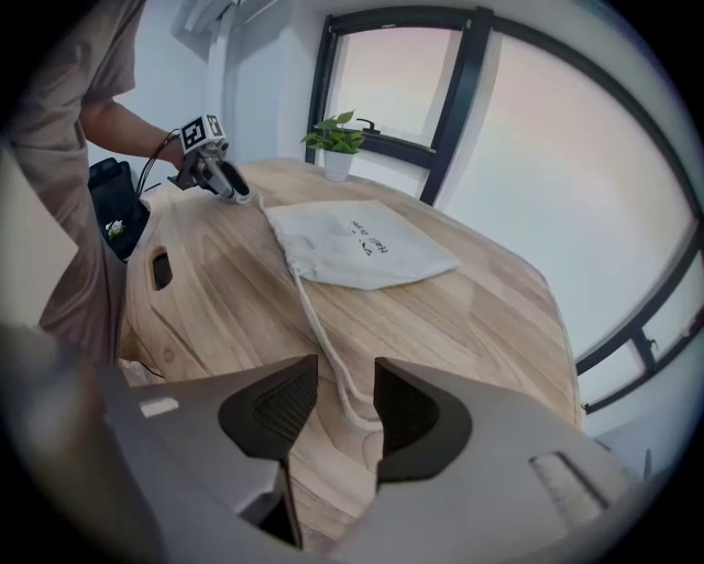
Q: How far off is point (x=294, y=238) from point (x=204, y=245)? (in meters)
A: Approximately 0.148m.
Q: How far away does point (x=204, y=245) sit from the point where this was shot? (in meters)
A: About 0.208m.
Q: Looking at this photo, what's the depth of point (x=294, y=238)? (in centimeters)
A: It's about 23.9cm away.
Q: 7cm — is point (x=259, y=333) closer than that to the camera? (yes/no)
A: no
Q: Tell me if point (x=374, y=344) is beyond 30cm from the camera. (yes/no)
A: no
